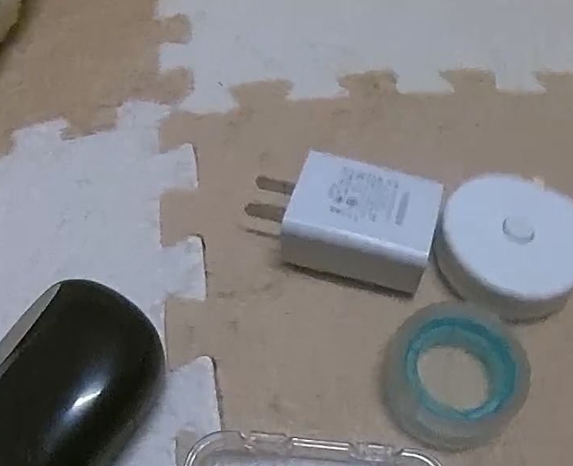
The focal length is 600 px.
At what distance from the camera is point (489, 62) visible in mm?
269

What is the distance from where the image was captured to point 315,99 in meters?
0.251

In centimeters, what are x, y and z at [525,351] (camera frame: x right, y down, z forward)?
(7.9, 3.6, 18.2)

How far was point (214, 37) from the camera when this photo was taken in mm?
280

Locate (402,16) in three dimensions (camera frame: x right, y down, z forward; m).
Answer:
(0.057, -0.115, 0.290)

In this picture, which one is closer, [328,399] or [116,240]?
[328,399]

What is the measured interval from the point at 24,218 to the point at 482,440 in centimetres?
18.5

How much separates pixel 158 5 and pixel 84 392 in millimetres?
226

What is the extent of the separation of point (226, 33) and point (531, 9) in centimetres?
16.6

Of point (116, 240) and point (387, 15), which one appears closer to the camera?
point (116, 240)

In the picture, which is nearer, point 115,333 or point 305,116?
point 115,333

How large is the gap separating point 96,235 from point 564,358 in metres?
0.170

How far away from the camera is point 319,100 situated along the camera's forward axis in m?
0.251

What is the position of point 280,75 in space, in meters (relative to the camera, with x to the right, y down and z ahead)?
(-0.003, -0.072, 0.261)

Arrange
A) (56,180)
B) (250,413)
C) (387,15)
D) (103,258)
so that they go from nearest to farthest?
(250,413) < (103,258) < (56,180) < (387,15)

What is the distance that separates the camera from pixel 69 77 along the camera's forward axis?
0.269 meters

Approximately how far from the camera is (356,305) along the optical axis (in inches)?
7.60

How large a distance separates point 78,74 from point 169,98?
5.4 centimetres

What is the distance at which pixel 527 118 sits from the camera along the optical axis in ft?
0.809

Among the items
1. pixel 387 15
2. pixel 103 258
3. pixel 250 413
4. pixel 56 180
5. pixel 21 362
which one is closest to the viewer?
pixel 21 362

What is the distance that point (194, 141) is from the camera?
23.8cm

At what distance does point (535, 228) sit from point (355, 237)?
0.063 m

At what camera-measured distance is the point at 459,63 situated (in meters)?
0.267
